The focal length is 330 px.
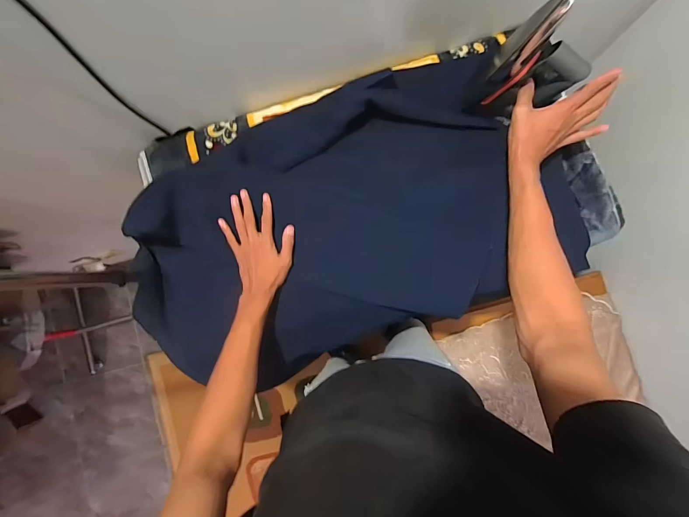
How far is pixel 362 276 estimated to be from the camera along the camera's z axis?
0.650 meters

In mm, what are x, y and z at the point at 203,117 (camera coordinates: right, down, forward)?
(-269, -267, 625)

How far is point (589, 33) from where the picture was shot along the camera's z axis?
2.190 ft

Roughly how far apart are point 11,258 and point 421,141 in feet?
4.184

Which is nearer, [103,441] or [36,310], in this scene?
[36,310]

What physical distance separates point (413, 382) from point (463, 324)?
605mm

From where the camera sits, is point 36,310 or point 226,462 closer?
point 226,462

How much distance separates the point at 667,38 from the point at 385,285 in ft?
2.320

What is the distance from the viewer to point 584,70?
420mm

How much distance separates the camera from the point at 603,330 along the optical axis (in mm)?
967

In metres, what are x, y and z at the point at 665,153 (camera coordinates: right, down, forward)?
(0.638, -0.208, 0.653)

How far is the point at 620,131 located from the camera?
0.745m

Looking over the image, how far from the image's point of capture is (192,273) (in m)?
0.602

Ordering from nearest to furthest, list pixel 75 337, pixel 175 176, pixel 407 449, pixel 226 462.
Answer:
pixel 407 449
pixel 226 462
pixel 175 176
pixel 75 337

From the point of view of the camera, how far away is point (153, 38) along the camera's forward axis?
18.99 inches

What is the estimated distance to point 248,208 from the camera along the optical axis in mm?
576

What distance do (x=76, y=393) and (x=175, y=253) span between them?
1.543 metres

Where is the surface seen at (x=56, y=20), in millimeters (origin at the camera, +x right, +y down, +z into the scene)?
(-323, -267, 369)

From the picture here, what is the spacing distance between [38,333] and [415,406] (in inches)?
47.98

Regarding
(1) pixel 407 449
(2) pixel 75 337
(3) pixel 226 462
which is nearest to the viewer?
(1) pixel 407 449

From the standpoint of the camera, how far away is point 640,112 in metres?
0.695

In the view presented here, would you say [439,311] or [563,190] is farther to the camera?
[439,311]

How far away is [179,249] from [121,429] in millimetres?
1577
